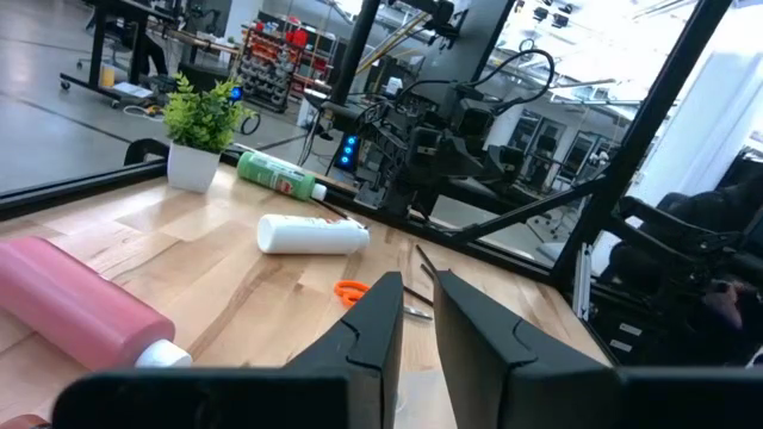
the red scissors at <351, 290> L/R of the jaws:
left
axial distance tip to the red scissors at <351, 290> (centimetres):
32
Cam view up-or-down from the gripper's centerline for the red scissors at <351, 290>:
down
